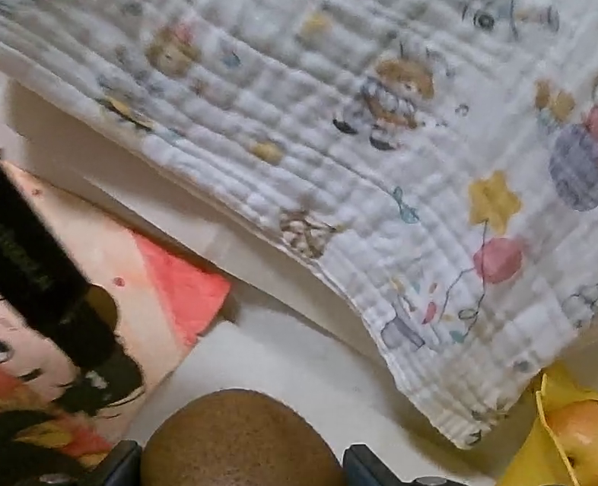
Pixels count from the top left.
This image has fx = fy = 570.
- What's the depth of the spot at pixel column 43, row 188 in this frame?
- About 366 mm.
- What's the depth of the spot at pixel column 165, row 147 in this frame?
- It's 316 mm away.
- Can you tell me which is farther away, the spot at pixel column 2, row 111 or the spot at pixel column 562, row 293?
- The spot at pixel column 2, row 111 is the farther one.
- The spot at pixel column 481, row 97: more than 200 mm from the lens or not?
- Yes
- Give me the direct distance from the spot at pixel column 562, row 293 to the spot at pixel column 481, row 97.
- approx 108 mm
